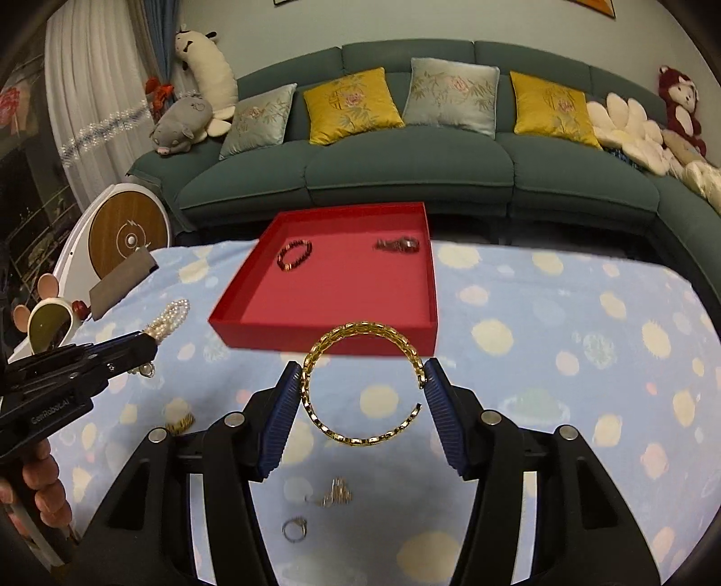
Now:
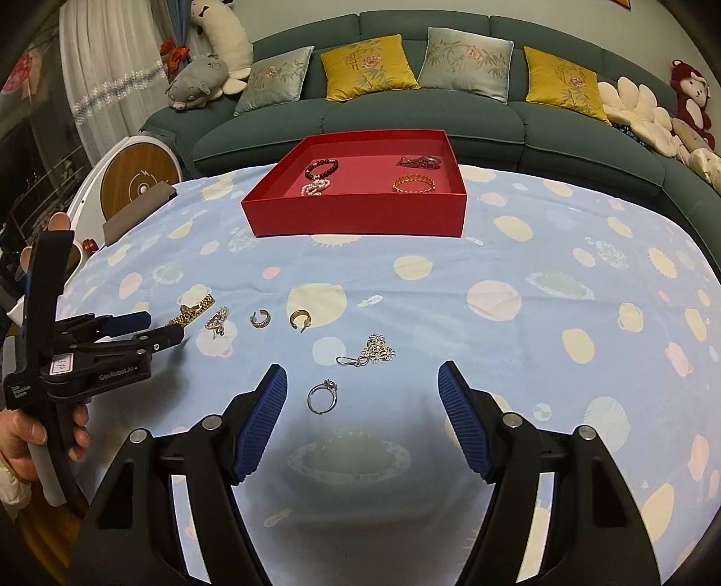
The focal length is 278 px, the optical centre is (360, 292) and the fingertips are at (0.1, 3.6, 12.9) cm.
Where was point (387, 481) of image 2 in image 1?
out of view
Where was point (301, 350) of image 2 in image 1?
[274, 486]
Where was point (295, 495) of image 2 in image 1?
out of view
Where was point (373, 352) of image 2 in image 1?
[336, 495]
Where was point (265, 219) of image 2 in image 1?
[234, 332]
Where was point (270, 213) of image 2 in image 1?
[237, 328]
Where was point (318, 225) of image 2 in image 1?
[287, 342]
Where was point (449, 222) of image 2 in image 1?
[419, 348]
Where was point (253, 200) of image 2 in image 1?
[217, 321]
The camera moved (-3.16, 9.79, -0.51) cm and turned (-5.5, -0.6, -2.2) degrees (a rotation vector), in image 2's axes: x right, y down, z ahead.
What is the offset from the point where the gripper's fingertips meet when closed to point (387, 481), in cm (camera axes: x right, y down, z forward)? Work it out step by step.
In image 1: out of view, so can't triangulate
Depth by eye ≈ 13.4 cm
Right of the camera ≈ 1.5 cm
Down from the camera ≈ 11.0 cm
From the fingertips = (right, down, depth) - fingertips = (1.5, 11.0, 13.4) - (0.1, 3.6, 12.9) = (1.4, 7.4, 0.5) cm
Between the fingers? no
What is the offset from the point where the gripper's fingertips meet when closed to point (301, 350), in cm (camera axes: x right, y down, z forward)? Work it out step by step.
In image 1: (274, 486)
Lens distortion: too large to triangulate
Depth by eye ≈ 20.4 cm
Right of the camera ≈ -4.5 cm
Down from the camera ≈ 4.4 cm
From the fingertips = (right, down, depth) - fingertips = (-4.5, 4.4, 20.4) - (0.1, 3.6, 12.9) = (-4.6, 0.8, 7.5) cm
Between the fingers? no
